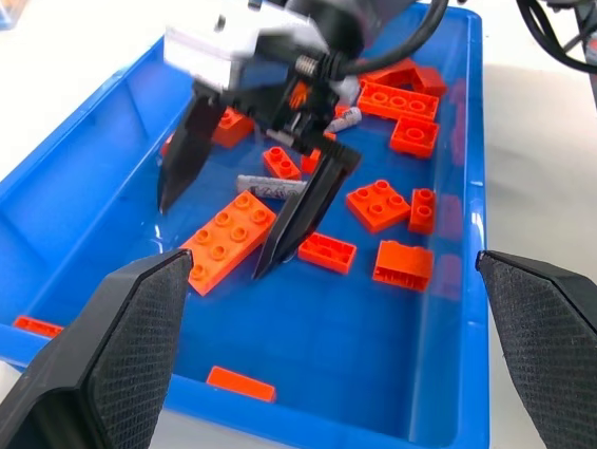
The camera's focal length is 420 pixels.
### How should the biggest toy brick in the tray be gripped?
Firmly, by its opposite sides.

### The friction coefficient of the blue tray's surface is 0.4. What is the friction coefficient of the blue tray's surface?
The blue tray's surface has a friction coefficient of 0.4.

### Which is nearer to the camera, would you say: the small silver-grey cylinder battery at (269, 186) or the point at (379, 409)?
Should be the point at (379, 409).

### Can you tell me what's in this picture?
A robot gripper is over a blue tray that holds scattered orange-red toy bricks and a couple of small grey cylinders.

